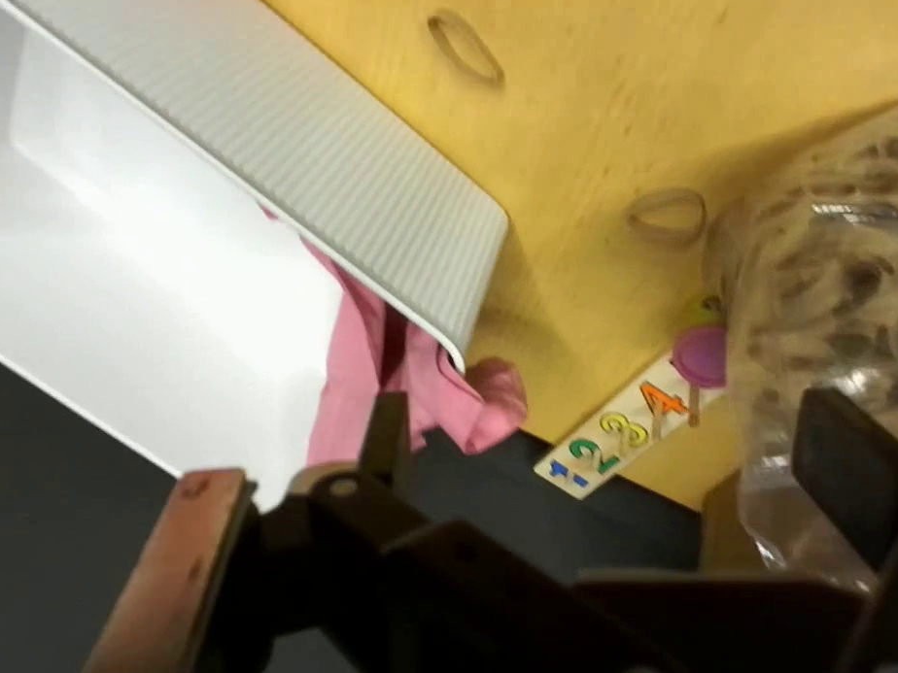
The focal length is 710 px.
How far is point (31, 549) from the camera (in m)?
0.517
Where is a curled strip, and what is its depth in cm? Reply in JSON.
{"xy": [447, 24], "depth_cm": 44.0}
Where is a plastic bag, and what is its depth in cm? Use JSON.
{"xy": [875, 267], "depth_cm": 29.6}
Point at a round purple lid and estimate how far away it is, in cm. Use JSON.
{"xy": [698, 357], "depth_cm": 48.0}
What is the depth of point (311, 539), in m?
0.111
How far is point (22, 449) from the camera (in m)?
0.542
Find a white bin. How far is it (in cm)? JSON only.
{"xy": [67, 178], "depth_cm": 60.7}
